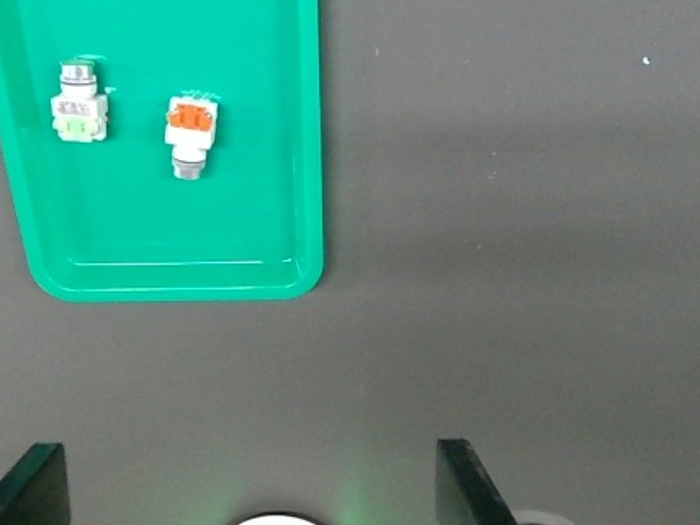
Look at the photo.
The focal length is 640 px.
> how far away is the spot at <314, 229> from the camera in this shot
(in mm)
About 551 mm.
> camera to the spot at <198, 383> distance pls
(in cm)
About 64.2 cm.
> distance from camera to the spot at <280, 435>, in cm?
About 67.2 cm.
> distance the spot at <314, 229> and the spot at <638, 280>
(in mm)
About 304 mm.
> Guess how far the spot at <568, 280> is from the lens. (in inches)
About 23.8 in.
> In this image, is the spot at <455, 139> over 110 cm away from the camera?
No.
